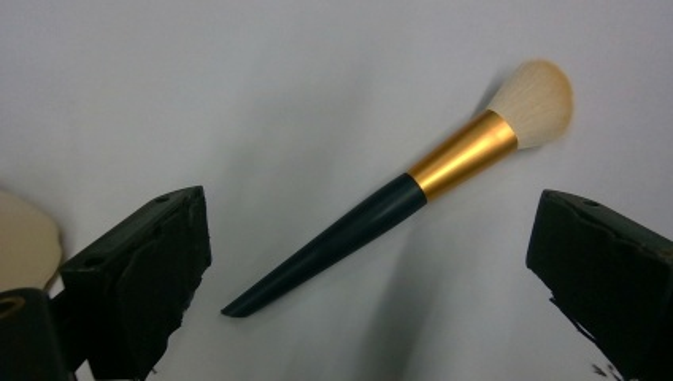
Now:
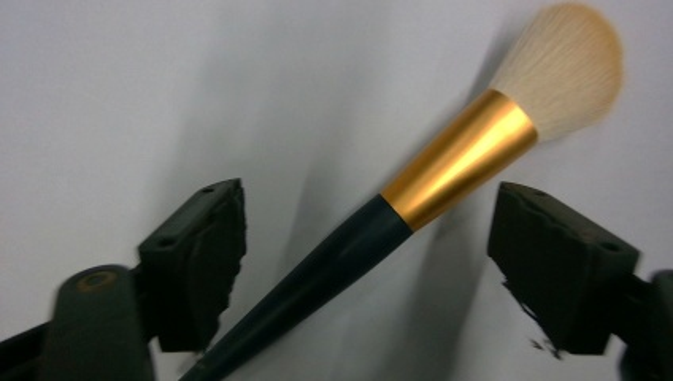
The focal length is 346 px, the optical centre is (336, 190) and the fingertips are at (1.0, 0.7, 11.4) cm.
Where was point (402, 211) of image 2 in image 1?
[420, 184]
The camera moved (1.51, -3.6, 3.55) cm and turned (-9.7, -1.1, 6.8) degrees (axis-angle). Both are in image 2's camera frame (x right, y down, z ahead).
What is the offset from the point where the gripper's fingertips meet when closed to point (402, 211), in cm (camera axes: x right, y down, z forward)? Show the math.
Match in image 1: (420, 184)
Lens distortion: small
Corrected for the turn = (420, 184) rotated by (9.7, 1.1, -6.8) degrees = (424, 114)
Disparity in y = 114 − 211 = -97 px
Pixels from centre = 114 − 190 = -76 px
Depth = (focal length × move down − pixels from centre × move ahead) / disparity = (346 × (-3.6) − (-76) × 3.55) / (-97) = (-1245.6 − (-269.8)) / (-97) = -975.8 / (-97) = 10.1 cm
Right of the camera = (x − centre x) × depth / focal length = (402 − 336) × 10.1 / 346 = 1.9 cm
Down from the camera = (y − centre y) × depth / focal length = (211 − 190) × 10.1 / 346 = 0.6 cm
From the fingertips = (right, down, depth) − fingertips = (1.9, 0.6, 10.1) − (1.0, 0.7, 11.4) = (0.9, -0.1, -1.3) cm
Between the fingers? yes
